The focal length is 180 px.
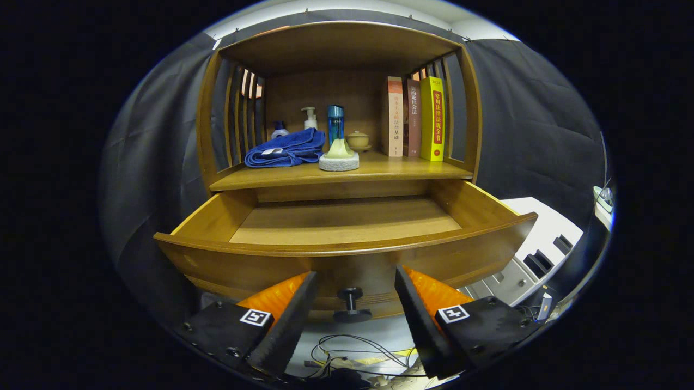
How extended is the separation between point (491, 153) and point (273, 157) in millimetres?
1110

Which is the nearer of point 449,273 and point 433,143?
point 449,273

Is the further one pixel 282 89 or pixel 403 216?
pixel 282 89

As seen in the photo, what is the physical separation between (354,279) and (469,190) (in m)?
0.30

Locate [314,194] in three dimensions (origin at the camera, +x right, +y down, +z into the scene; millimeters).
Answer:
(-87, -1, 467)

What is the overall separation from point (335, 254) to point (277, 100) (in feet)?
2.11

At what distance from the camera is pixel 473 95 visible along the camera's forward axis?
22.9cm

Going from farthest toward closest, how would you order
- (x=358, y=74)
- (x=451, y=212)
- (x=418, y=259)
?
1. (x=358, y=74)
2. (x=451, y=212)
3. (x=418, y=259)

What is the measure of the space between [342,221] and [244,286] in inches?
10.02

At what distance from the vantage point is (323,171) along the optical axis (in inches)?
12.67

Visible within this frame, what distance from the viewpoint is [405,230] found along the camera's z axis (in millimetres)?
332

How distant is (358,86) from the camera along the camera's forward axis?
522mm

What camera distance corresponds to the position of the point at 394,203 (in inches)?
17.27

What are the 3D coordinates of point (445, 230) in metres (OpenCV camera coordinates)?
(0.204, 0.082, 0.322)

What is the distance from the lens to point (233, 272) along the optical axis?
13.3cm

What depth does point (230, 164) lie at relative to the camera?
36.1 cm

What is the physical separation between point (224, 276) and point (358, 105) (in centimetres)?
64.4

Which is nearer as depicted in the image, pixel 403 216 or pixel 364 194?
pixel 403 216

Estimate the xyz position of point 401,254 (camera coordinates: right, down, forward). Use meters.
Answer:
(0.044, 0.055, 0.132)

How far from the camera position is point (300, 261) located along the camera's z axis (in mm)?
129

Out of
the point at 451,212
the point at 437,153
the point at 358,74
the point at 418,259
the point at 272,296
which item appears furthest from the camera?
the point at 358,74

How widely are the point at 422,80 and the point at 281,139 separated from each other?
42.2 centimetres

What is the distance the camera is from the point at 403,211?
404mm
